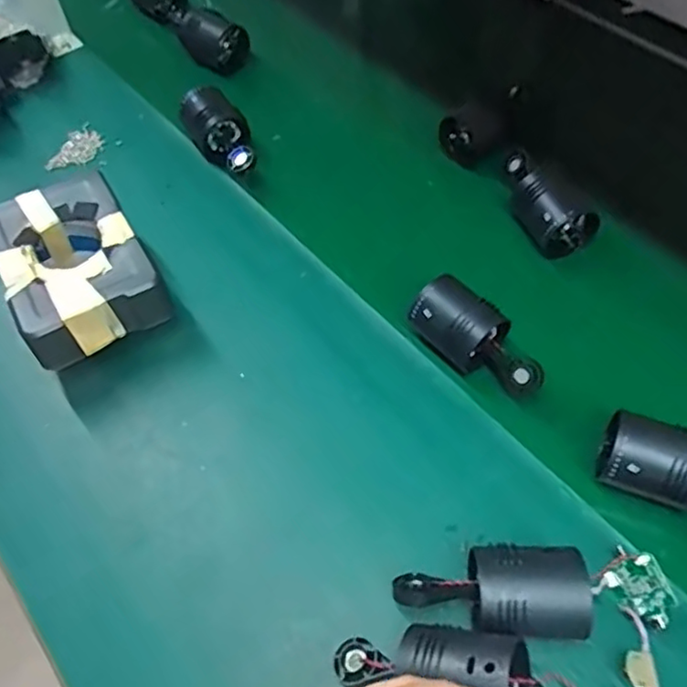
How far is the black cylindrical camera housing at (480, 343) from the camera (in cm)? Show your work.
Edge pixels: (421, 289), (536, 392)
Actual size ≈ 12.5 cm
Size in the image = √((536 − 421)² + (392 − 289)²) = 154 px
Focal length ≈ 640 px
Depth = focal length × actual size ÷ size in the image = 640 × 12.5 ÷ 154 = 51.9 cm
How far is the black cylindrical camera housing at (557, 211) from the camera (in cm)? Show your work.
Edge pixels: (511, 153), (581, 247)
Actual size ≈ 11.0 cm
Size in the image = √((581 − 511)² + (247 − 153)²) = 117 px
Depth = focal length × actual size ÷ size in the image = 640 × 11.0 ÷ 117 = 60.2 cm
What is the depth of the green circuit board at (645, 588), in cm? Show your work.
Edge pixels: (604, 574), (669, 624)
Actual size ≈ 5.2 cm
Size in the image = √((669 − 604)² + (624 − 574)²) = 82 px
Depth = focal length × actual size ÷ size in the image = 640 × 5.2 ÷ 82 = 40.6 cm
